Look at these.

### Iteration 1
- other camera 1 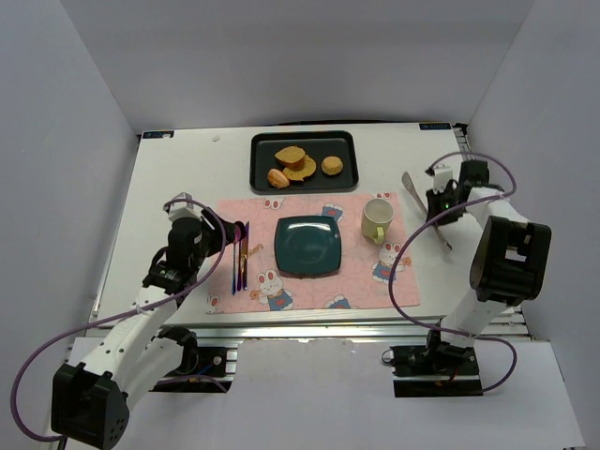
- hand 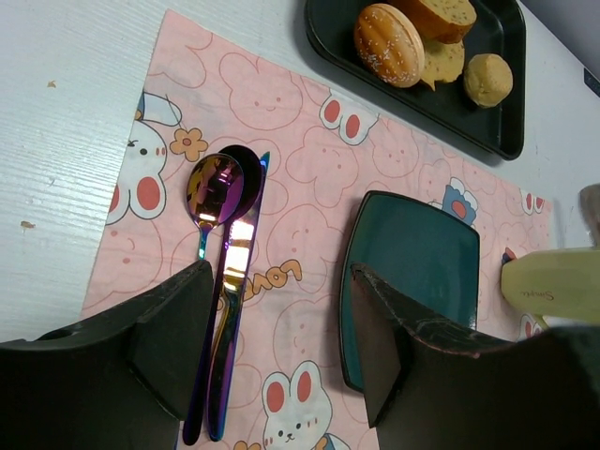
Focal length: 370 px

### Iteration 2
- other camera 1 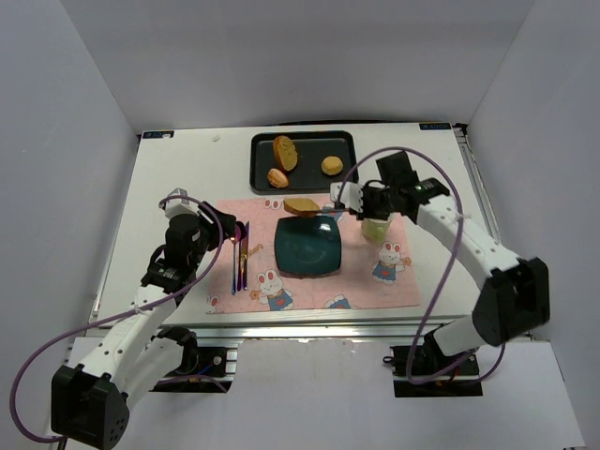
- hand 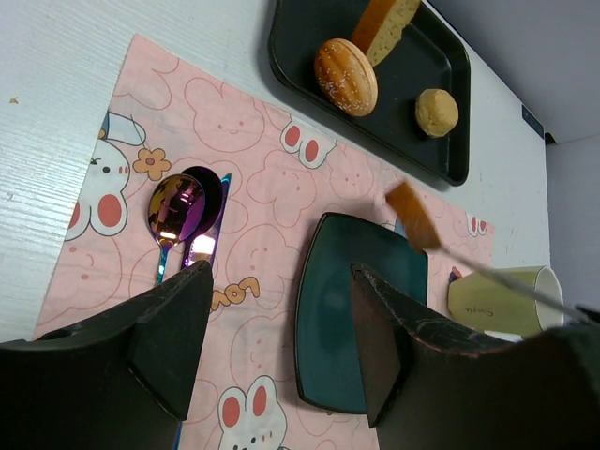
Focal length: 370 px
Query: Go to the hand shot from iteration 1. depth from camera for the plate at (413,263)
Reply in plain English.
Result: It's about 35.5 cm away.
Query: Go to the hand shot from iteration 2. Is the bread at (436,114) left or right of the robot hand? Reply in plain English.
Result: Right!
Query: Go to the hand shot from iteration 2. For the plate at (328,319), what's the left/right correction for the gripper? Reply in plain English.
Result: Approximately 3.8 cm right.
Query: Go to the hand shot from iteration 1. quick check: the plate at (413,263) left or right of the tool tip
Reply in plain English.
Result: Right for the plate at (413,263).
